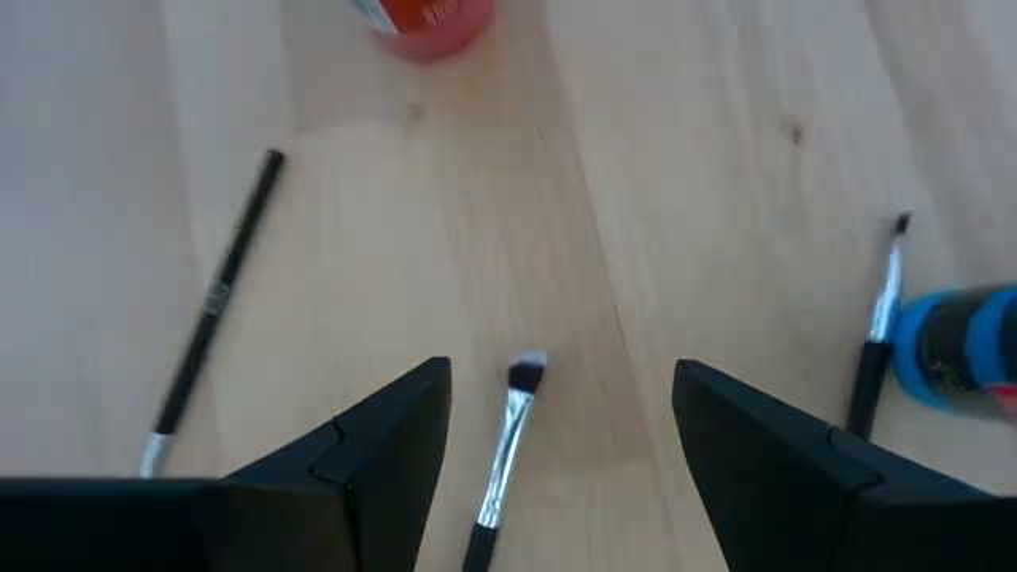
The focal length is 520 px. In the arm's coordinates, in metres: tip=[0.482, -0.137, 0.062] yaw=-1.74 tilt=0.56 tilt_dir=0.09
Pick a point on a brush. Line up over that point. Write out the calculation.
Brush: at (506, 445)
Where the gripper would land: (573, 384)
Offset right in the picture ≈ -0.021 m
Offset up in the picture ≈ -0.018 m
Picture right, in the arm's axes = (cos(yaw), sin(yaw)) = (cos(-1.74), sin(-1.74)) = (-0.168, -0.986)
Picture up, in the arm's axes = (-sin(yaw), cos(yaw)) = (0.986, -0.168)
Move = offset right × picture right + offset up × picture up = -0.021 × (-0.168, -0.986) + (-0.018) × (0.986, -0.168) = (-0.014, 0.024) m
Goal = tip + move = (0.482, -0.137) + (-0.014, 0.024) = (0.468, -0.113) m
Length of the move = √((-0.014)² + 0.024²) = 0.028 m
Lined up before moving (within 0.02 m)? 0.028 ≥ 0.02, so no
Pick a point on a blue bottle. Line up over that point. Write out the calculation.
Blue bottle: at (954, 342)
Where the gripper would land: (573, 384)
Offset right in the picture ≈ 0.091 m
Offset up in the picture ≈ 0.008 m
Picture right, in the arm's axes = (cos(yaw), sin(yaw)) = (cos(-1.74), sin(-1.74)) = (-0.168, -0.986)
Picture up, in the arm's axes = (-sin(yaw), cos(yaw)) = (0.986, -0.168)
Move = offset right × picture right + offset up × picture up = 0.091 × (-0.168, -0.986) + 0.008 × (0.986, -0.168) = (-0.007, -0.091) m
Goal = tip + move = (0.482, -0.137) + (-0.007, -0.091) = (0.475, -0.228) m
Length of the move = √((-0.007)² + (-0.091)²) = 0.091 m
Lined up before moving (within 0.02 m)? 0.091 ≥ 0.02, so no
